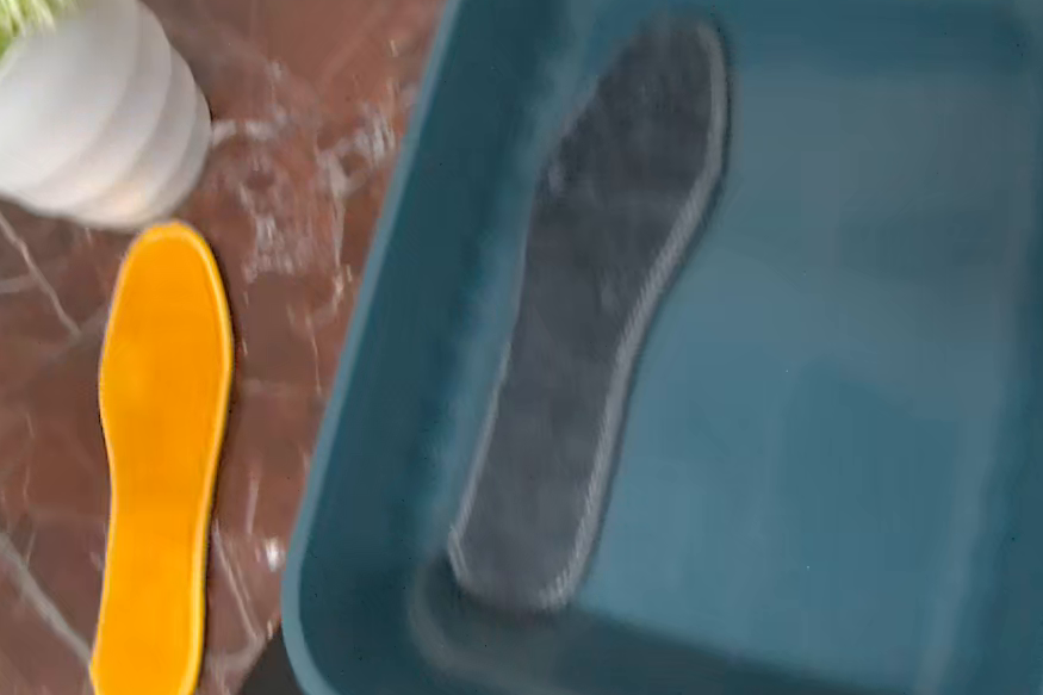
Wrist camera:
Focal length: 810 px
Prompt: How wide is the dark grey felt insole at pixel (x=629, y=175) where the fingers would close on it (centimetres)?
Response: 5.9 cm

